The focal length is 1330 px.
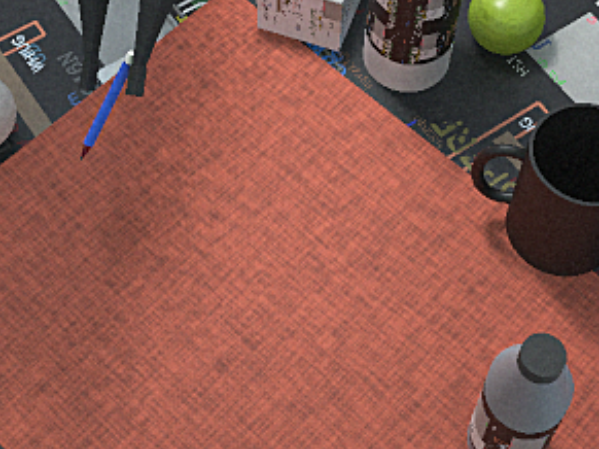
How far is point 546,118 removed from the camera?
99.0 cm

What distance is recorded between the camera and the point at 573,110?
3.282 feet

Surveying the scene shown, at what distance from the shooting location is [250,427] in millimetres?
993

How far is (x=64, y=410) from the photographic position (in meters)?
0.997

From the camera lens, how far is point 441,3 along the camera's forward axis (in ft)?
3.391

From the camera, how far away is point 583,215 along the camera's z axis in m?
0.968

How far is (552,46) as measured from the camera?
116.4cm
